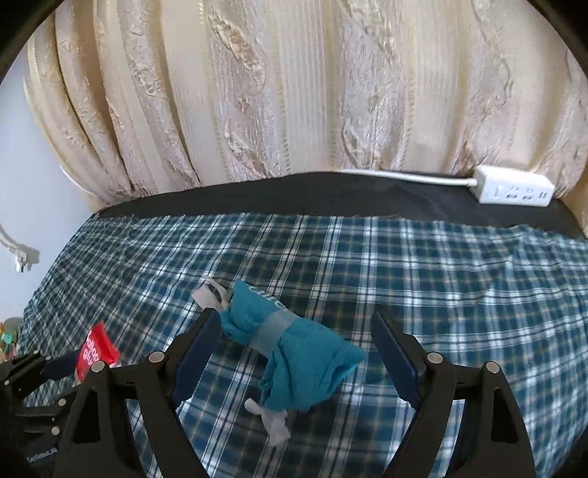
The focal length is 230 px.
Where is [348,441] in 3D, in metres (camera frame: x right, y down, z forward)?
(0.033, 0.116, 0.097)

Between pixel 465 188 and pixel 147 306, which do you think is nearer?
pixel 147 306

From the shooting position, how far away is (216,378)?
141 mm

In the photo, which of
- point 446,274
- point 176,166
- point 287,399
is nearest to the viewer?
point 287,399

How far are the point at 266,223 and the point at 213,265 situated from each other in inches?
3.06

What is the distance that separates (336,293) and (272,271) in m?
0.063

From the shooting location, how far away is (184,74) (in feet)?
0.697

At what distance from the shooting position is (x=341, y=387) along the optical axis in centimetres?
12.5

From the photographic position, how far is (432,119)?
20.8cm

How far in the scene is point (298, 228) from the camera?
0.245 meters

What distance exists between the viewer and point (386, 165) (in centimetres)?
27.7

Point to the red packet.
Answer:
[96, 353]

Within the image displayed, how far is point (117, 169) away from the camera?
33.9 centimetres

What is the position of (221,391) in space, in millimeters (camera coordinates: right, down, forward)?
(-53, 102, 133)

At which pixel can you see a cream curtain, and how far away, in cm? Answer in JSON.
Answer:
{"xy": [294, 92], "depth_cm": 22.5}

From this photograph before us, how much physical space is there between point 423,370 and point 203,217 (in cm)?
31.0

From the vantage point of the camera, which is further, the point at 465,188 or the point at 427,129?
the point at 465,188

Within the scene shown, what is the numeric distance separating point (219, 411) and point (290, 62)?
33.7cm

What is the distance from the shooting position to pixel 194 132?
28.7 centimetres

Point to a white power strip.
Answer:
[515,189]
